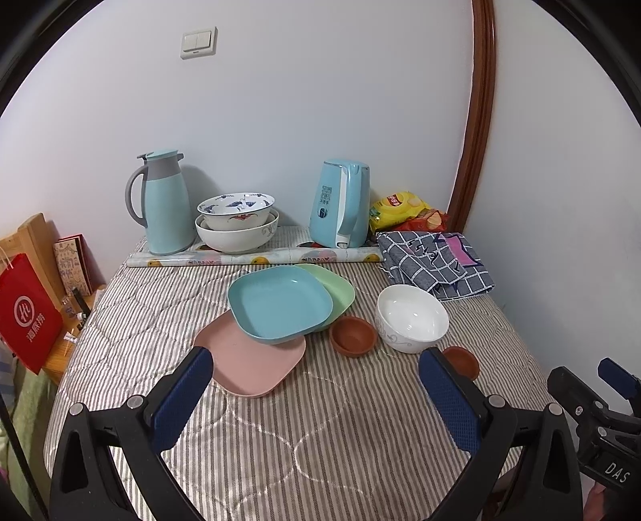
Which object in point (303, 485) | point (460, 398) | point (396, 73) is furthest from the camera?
point (396, 73)

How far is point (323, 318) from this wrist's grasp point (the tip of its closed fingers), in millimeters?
214

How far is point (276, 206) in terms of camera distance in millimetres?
656

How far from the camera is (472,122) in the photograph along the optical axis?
1.772 feet

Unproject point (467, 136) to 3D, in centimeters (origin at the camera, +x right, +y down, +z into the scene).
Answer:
(48.2, -45.6, 58.3)

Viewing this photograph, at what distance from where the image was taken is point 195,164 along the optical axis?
53.9 centimetres

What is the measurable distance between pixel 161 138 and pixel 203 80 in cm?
18.6

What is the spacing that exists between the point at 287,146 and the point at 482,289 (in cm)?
59.5

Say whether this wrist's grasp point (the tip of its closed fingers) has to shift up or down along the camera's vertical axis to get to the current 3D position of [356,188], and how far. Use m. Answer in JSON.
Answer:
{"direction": "up", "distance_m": 0.211}

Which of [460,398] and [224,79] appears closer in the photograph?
[460,398]

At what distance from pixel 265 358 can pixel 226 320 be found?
0.087m

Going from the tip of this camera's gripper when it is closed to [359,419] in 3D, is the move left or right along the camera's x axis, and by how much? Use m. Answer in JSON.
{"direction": "right", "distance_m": 0.054}

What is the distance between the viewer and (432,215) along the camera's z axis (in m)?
0.580

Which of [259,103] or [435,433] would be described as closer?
[435,433]

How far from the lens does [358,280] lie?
1.668 feet

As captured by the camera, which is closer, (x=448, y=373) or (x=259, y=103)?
(x=448, y=373)

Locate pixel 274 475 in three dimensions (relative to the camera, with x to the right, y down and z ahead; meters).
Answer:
(-0.048, 0.220, 0.208)

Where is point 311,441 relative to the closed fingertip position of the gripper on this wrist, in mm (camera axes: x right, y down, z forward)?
(-6, 159, 117)

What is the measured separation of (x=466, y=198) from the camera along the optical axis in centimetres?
68.0

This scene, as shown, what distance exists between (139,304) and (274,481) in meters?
0.391

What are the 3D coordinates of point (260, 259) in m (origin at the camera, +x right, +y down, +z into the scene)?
(-0.118, -0.041, 0.508)

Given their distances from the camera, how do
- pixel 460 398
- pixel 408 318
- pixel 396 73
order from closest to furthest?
1. pixel 460 398
2. pixel 408 318
3. pixel 396 73

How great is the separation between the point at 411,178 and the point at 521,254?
0.398 m

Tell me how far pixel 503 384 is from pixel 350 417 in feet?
0.936

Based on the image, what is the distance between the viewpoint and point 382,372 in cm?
33.6

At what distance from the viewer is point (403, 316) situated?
0.404 meters

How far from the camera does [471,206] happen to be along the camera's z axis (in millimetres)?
682
